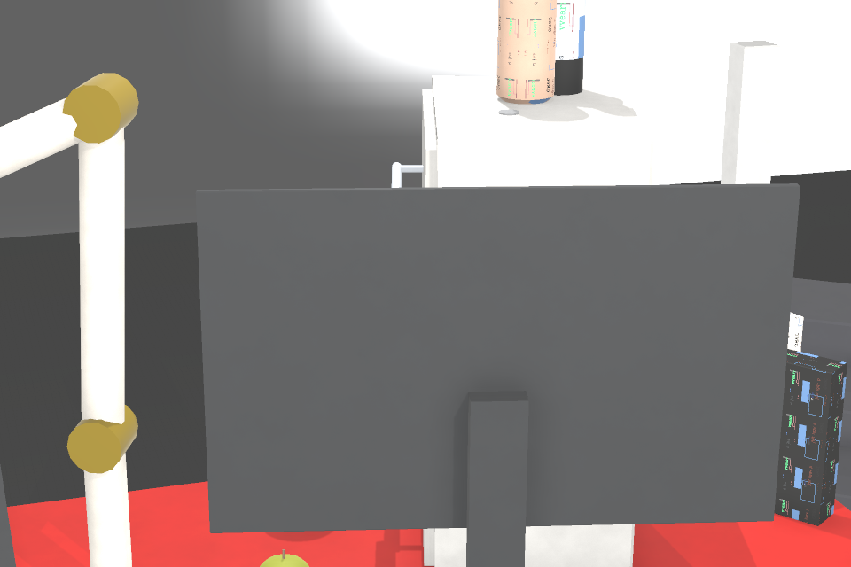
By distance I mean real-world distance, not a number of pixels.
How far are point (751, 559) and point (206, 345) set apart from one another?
0.692m

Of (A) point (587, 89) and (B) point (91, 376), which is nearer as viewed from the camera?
(B) point (91, 376)

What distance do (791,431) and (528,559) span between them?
0.361 m

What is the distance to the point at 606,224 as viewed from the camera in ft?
4.924

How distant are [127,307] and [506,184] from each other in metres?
3.974

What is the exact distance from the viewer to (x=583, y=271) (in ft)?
4.968

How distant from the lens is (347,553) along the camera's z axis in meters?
1.826

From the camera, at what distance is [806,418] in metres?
1.867

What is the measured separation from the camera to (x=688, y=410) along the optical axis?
5.134ft

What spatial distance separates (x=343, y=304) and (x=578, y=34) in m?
0.491

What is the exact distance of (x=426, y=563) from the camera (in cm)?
177.3

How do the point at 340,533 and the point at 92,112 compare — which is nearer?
the point at 92,112

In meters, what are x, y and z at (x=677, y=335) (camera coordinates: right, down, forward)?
(0.240, 0.049, 1.540)

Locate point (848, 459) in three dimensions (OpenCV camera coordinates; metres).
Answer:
(0.812, 0.338, 3.105)

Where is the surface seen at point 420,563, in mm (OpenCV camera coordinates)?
(-5, 312, 1803)

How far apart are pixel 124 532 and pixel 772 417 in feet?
2.180

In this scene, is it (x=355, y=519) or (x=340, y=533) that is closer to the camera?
(x=355, y=519)

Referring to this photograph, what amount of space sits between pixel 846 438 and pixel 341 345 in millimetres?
1883

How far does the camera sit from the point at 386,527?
1.587 metres

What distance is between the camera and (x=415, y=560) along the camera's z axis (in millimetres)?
1811

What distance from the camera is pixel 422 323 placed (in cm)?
152.2
